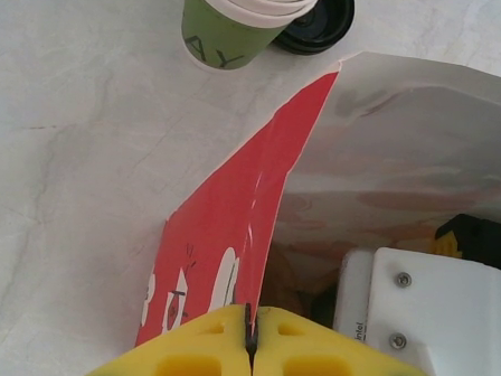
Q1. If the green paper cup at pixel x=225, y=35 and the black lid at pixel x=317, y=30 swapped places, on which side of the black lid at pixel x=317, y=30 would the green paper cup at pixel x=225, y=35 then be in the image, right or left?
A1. right

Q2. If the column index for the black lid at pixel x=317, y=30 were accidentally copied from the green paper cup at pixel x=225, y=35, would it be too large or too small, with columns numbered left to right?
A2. too small

